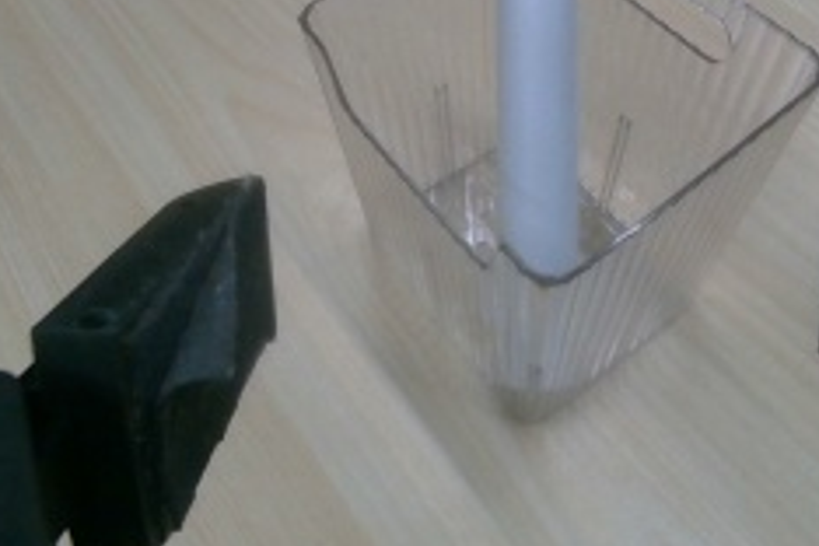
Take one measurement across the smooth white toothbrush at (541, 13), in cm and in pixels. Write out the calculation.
Physical size ~ 2.2 cm
Opposite edges: (500, 14), (577, 13)
Size in the image = sqrt((577 - 500)**2 + (14 - 13)**2) = 77 px
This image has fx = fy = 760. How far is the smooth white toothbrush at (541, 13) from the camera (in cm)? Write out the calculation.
Distance = focal length * physical size / size in the image = 760 * 2.2 / 77 = 21.7 cm
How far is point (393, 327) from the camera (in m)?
0.265
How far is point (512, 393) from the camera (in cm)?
23.3
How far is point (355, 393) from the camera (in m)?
0.251
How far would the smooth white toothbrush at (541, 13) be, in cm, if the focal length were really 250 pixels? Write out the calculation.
Distance = focal length * physical size / size in the image = 250 * 2.2 / 77 = 7.1 cm
